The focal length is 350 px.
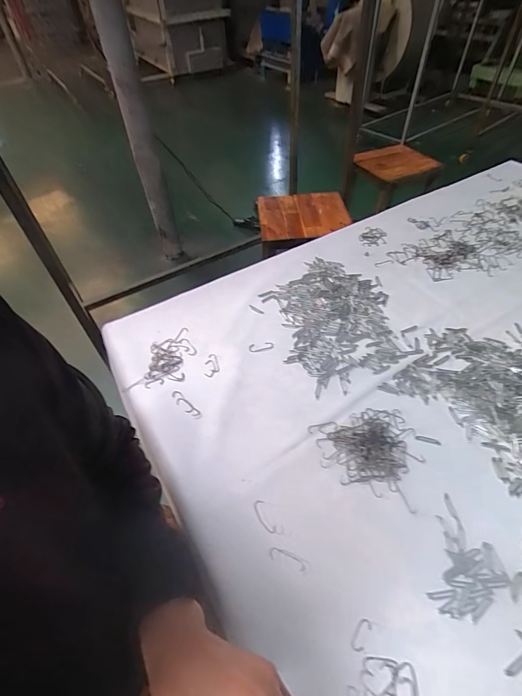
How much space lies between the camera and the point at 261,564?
0.396 meters

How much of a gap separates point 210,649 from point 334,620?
17.8 centimetres

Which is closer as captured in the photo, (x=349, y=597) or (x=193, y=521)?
(x=349, y=597)

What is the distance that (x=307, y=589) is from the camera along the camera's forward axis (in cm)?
37.8

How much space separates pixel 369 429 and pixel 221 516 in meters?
0.228

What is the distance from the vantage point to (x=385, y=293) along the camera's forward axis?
26.74 inches

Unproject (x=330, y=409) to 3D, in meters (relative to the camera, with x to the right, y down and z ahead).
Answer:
(0.103, 0.090, 0.517)

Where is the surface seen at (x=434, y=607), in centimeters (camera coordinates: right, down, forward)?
(18.0, 27.0, 36.3)

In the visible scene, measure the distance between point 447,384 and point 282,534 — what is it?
1.083 feet

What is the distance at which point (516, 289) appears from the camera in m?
0.666

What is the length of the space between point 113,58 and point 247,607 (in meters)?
1.635

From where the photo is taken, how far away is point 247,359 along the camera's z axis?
1.931ft

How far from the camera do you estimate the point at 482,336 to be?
1.965 ft

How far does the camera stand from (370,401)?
1.711 feet

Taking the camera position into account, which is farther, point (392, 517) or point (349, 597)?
point (392, 517)

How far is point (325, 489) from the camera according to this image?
446 mm

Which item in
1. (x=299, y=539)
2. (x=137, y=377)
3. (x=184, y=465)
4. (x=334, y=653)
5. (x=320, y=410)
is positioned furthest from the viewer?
(x=137, y=377)

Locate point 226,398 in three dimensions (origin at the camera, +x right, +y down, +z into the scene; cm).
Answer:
(-5.3, 7.7, 53.6)

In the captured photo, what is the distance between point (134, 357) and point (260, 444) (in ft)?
0.878

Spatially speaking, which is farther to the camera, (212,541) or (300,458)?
(300,458)

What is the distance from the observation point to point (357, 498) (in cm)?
43.7

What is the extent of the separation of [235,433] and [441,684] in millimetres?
328

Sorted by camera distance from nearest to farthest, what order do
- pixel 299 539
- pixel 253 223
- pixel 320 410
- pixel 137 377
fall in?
pixel 299 539, pixel 320 410, pixel 137 377, pixel 253 223
